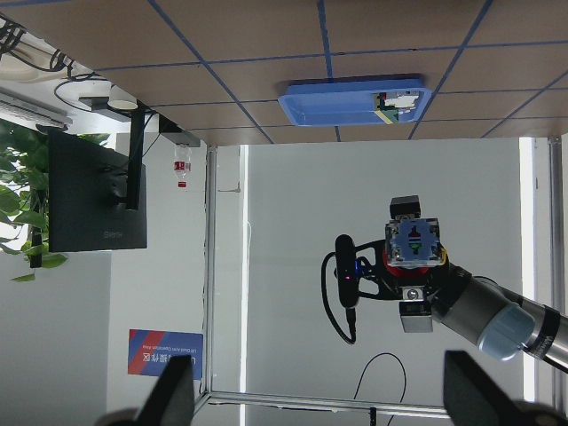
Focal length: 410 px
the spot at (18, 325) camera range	9.6 ft
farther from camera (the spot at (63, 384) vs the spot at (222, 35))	The spot at (63, 384)
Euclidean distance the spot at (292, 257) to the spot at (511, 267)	4.3 ft
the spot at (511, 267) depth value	7.9 ft
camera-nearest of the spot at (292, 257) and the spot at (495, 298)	The spot at (495, 298)
